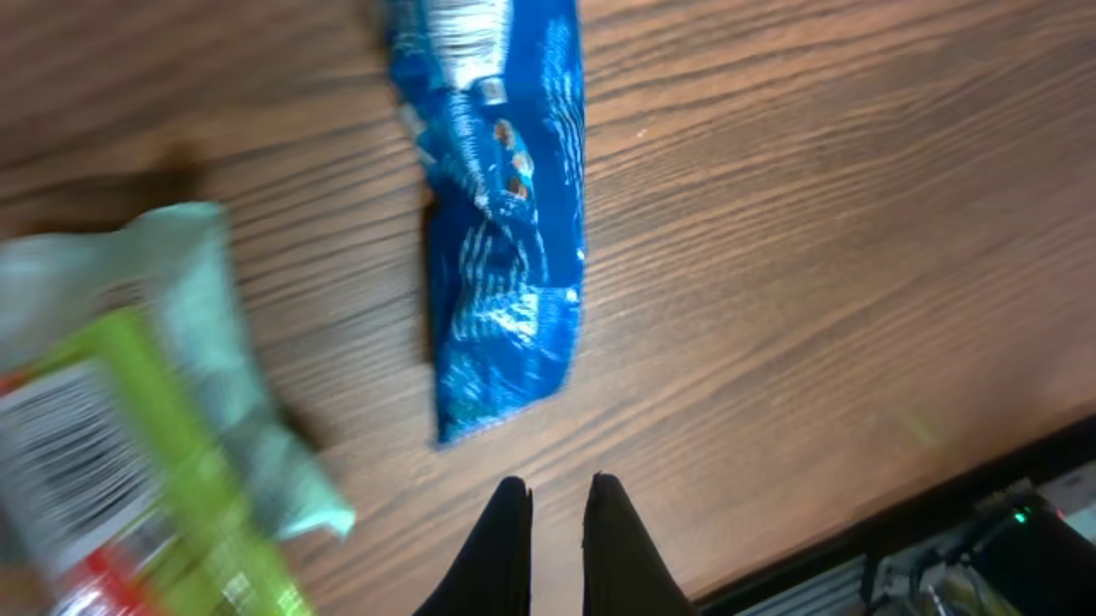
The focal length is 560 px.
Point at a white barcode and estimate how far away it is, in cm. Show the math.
Position in the image: (77, 471)
Endpoints: (28, 386), (108, 539)
Span in pixels = √((108 − 28)² + (539 − 386)²) = 173 px
Actual span ≈ 3.9 cm
Depth = focal length × actual span ÷ span in pixels = 560 × 3.9 ÷ 173 = 12.6 cm
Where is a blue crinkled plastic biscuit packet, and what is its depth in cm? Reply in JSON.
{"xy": [485, 52], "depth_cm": 13.1}
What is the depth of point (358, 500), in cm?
23.7
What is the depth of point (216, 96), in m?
0.147
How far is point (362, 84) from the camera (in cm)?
15.5
